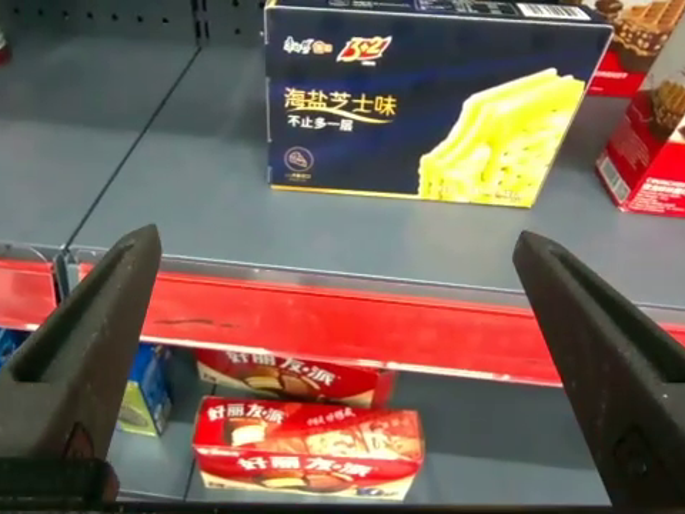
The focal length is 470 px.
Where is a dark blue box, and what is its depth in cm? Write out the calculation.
Pixel: (433, 99)
Endpoints: (265, 87), (578, 108)
Size in the image = √((578 − 265)² + (108 − 87)²) = 314 px
True size ≈ 16.1 cm
Distance from the camera = focal length × true size ÷ size in the image = 470 × 16.1 ÷ 314 = 24.1 cm
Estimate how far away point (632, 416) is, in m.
0.08
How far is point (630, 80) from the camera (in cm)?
38.8
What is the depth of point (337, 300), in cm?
23.6
